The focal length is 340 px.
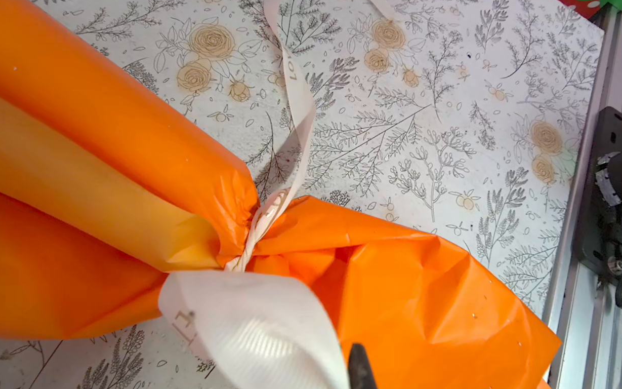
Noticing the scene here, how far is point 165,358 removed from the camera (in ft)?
0.763

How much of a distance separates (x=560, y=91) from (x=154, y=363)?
1.543 feet

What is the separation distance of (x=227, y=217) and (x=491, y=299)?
161 mm

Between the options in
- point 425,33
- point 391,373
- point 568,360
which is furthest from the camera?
point 425,33

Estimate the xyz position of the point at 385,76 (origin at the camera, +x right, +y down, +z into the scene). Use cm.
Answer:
(7.7, -11.3, 33.4)

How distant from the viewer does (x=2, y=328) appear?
0.572 ft

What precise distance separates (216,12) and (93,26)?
0.101m

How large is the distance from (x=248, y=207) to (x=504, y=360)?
0.565 ft

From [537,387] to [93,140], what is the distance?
0.912 feet

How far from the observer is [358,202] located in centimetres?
28.5

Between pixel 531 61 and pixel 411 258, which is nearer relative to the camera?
pixel 411 258

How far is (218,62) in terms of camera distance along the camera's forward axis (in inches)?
12.20

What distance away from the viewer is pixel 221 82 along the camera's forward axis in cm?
30.3

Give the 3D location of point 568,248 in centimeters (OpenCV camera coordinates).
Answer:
(24.5, 4.8, 30.2)

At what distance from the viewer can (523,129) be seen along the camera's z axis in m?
0.341

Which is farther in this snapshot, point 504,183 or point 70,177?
point 504,183

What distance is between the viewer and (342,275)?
0.658 ft

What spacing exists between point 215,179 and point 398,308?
5.00 inches

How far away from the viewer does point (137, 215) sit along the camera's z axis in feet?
0.469

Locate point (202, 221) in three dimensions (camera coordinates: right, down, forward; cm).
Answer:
(-4.6, 1.0, 15.5)

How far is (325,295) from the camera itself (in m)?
0.204

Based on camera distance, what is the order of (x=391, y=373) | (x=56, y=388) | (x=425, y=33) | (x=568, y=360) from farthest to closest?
(x=425, y=33), (x=568, y=360), (x=56, y=388), (x=391, y=373)

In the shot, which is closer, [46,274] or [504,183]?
[46,274]
